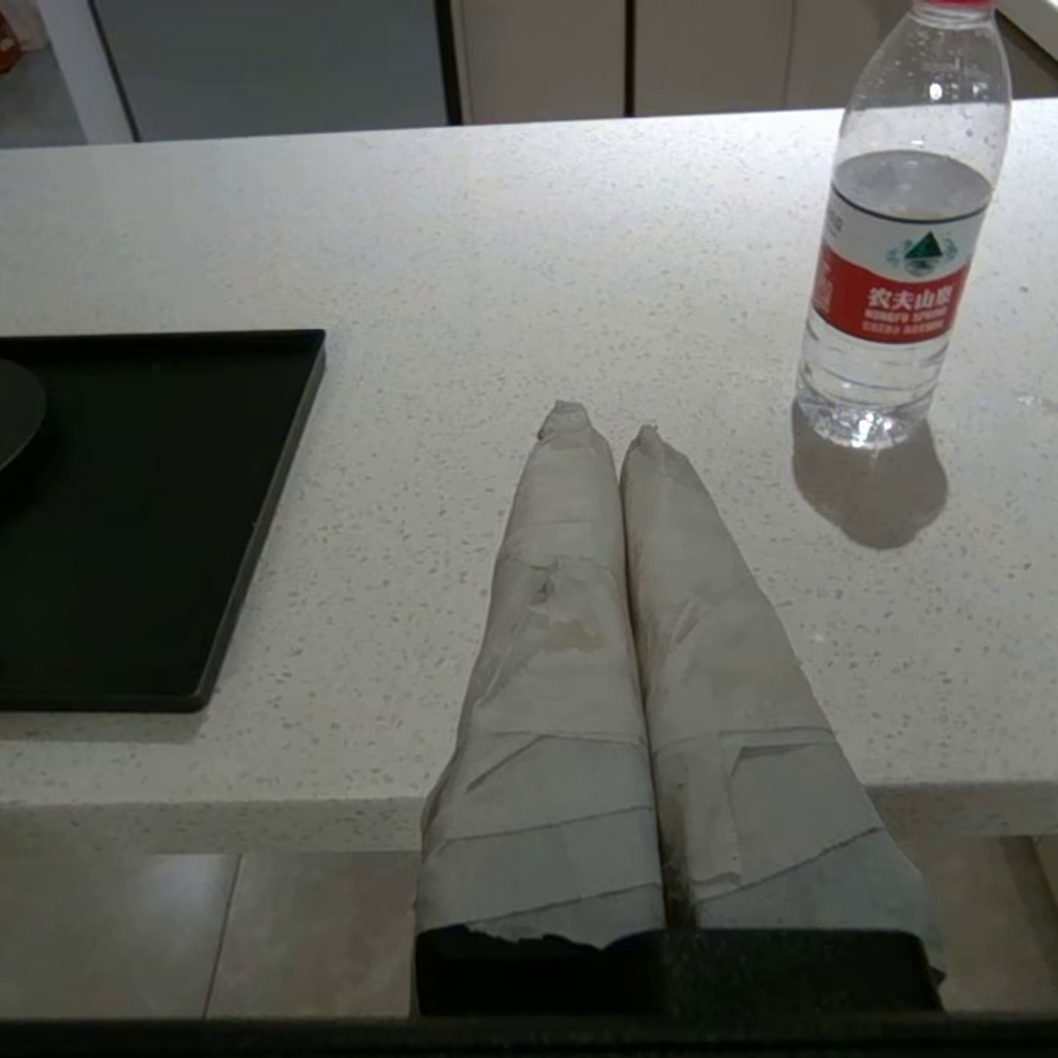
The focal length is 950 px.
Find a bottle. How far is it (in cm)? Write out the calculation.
Position in the image: (932, 97)
Edges: (829, 201), (976, 236)
Apparent size = √((976 - 829)² + (236 - 201)²) = 151 px
Actual size ≈ 5.7 cm
Depth = focal length · actual size / apparent size = 950 · 5.7 / 151 = 35.9 cm
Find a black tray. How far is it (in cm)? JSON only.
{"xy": [56, 600], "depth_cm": 39.2}
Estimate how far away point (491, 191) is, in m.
0.63
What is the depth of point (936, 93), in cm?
33.2
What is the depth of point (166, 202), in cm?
64.7
